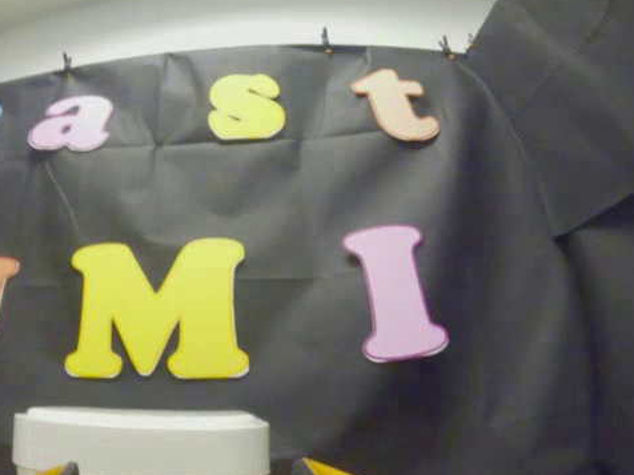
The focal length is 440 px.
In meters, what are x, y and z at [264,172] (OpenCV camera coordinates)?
(-0.112, -0.166, 0.940)

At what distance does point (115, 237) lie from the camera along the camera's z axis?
2.648 ft

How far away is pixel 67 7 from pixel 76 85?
1684mm

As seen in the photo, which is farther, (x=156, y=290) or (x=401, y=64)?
(x=401, y=64)

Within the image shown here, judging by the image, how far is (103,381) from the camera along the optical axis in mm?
660

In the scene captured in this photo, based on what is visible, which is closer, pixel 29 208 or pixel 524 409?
pixel 524 409

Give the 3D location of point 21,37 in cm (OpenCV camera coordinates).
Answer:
(-161.6, -146.7, 184.1)

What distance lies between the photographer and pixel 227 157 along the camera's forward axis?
946 millimetres

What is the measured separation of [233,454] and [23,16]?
298.9 cm

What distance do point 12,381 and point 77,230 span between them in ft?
1.277

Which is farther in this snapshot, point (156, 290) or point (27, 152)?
point (27, 152)

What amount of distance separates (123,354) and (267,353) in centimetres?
26.9

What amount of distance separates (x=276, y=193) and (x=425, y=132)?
0.417 meters

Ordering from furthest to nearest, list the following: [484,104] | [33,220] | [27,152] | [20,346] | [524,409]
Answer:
[484,104], [27,152], [33,220], [524,409], [20,346]

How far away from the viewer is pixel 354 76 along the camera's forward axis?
1.108 m

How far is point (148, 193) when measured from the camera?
0.874m

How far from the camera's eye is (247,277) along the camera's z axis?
2.644 feet

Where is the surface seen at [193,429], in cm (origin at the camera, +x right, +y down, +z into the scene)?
(-7.4, 14.2, 24.2)

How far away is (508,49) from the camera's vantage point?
1007 millimetres

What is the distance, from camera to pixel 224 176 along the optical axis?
0.921 metres

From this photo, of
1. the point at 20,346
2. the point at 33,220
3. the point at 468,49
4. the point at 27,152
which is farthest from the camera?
the point at 468,49

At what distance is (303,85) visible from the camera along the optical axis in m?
1.086

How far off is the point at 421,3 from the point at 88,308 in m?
2.391
